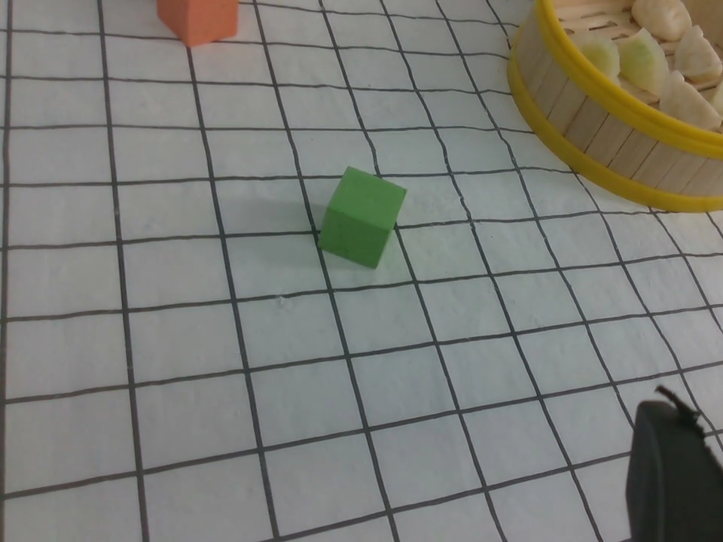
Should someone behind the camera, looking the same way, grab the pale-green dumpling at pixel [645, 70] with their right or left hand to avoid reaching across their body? right
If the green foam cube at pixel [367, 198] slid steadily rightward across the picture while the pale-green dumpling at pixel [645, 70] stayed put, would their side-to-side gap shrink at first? yes
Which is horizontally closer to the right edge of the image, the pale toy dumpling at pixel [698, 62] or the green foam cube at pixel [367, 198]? the pale toy dumpling
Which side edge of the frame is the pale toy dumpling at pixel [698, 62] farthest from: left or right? left
